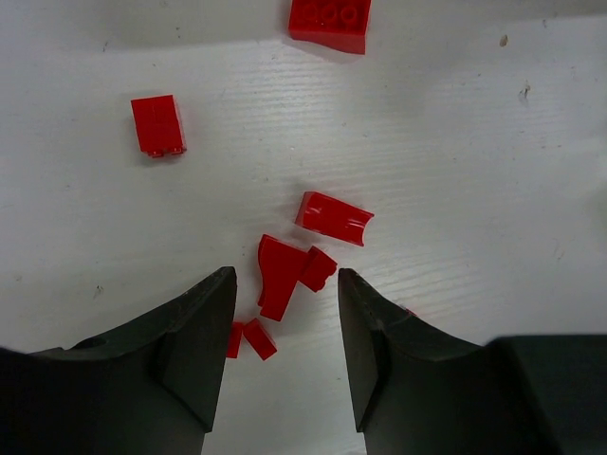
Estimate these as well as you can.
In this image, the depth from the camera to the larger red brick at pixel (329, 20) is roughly 14.7 centimeters.
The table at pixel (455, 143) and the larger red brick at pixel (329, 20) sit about 8.2 centimeters from each other.
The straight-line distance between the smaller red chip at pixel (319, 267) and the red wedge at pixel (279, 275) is 1.7 centimeters.
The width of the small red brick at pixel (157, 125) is 1.6 centimeters.
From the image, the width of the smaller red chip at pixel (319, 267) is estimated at 1.6 centimeters.
